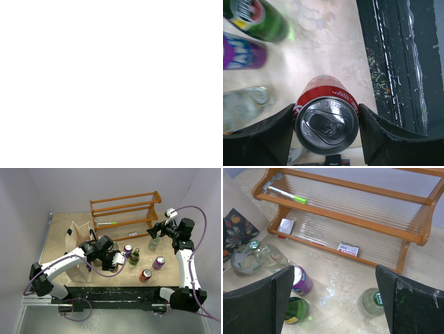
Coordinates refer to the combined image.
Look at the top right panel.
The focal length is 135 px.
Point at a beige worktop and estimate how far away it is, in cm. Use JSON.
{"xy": [330, 41], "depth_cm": 30.1}
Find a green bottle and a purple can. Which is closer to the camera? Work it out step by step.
Green bottle: pixel (257, 17), depth ≈ 19.8 cm
Purple can: pixel (240, 55), depth ≈ 22.7 cm
Depths: 19.8 < 22.7
Answer: green bottle
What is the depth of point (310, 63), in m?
0.309
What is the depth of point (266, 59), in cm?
30.5
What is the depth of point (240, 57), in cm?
22.8
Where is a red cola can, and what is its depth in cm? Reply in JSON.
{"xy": [326, 126], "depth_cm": 11.5}
